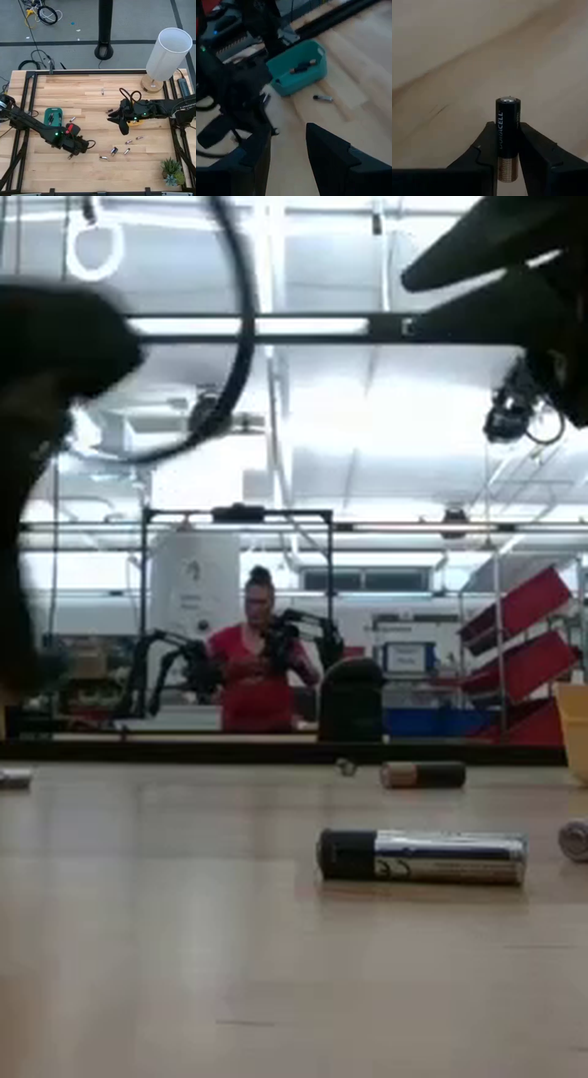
### The green tray located at (295, 83) closer than 80 centimetres to the fingertips?
a: No
b: Yes
b

